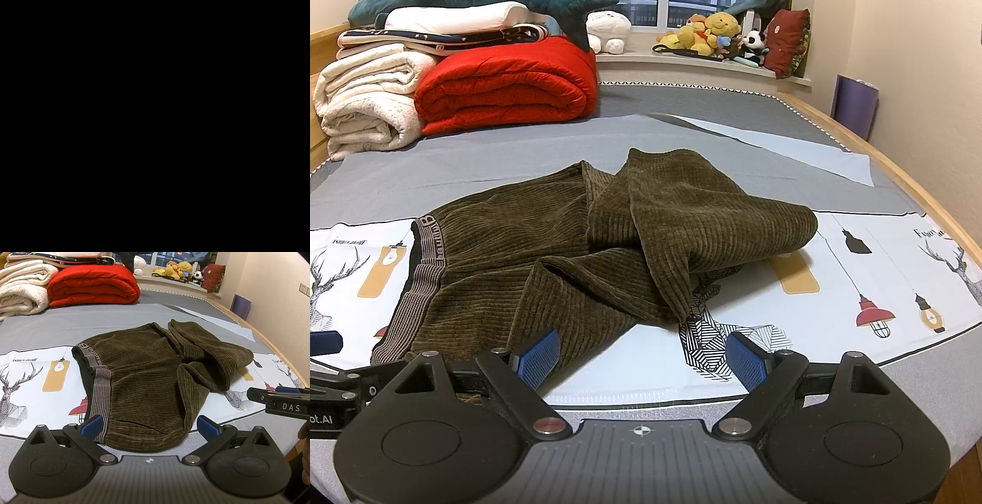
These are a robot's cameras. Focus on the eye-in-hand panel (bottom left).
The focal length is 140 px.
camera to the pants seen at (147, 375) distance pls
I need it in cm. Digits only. 31.3
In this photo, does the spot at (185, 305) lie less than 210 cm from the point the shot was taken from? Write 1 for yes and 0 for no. 1
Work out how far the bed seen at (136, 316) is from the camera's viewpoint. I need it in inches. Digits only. 27.9
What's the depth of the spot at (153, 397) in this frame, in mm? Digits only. 286
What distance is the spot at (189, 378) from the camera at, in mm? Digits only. 342
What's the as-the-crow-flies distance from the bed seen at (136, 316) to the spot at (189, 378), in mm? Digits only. 530
